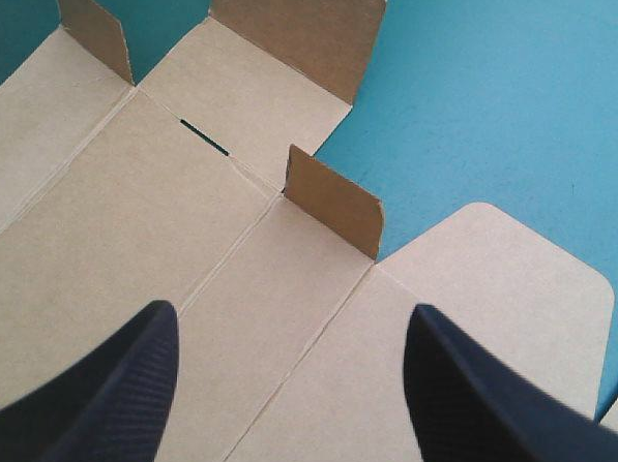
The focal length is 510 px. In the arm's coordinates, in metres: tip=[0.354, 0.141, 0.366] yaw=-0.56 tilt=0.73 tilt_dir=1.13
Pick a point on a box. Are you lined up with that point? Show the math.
Box: at (112, 219)
Where the gripper would land if it went straight down: (324, 381)
Gap right in the image ≈ -0.182 m
Gap up in the image ≈ 0.130 m
Image right, in the arm's axes = (cos(yaw), sin(yaw)) = (cos(-0.56), sin(-0.56)) = (0.847, -0.531)
Image up, in the arm's axes = (-sin(yaw), cos(yaw)) = (0.531, 0.847)
Move = gap right * image right + gap up * image up = -0.182 * (0.847, -0.531) + 0.130 * (0.531, 0.847) = (-0.085, 0.207) m
New position = tip + move = (0.354, 0.141) + (-0.085, 0.207) = (0.269, 0.348) m
Length of the move = sqrt((-0.085)^2 + 0.207^2) = 0.224 m
Lined up (within 0.02 m)? 0.224 >= 0.02, so no
